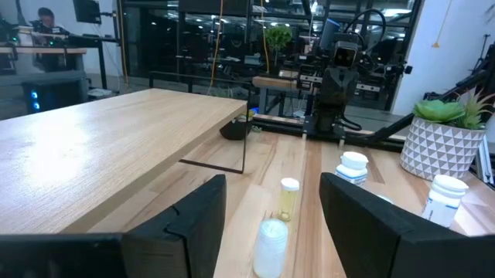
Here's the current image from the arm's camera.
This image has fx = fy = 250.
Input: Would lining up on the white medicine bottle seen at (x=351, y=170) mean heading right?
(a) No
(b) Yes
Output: b
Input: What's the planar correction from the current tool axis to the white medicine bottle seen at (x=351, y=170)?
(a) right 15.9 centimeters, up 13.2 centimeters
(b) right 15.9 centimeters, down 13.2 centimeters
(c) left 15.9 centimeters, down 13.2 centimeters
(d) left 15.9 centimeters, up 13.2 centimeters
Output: b
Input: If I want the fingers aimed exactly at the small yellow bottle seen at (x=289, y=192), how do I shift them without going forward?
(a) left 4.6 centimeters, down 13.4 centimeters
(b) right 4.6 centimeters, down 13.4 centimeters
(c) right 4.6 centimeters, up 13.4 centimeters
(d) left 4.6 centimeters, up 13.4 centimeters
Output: b
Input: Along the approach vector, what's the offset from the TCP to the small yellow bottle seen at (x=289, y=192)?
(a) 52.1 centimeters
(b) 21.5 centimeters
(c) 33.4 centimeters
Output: b
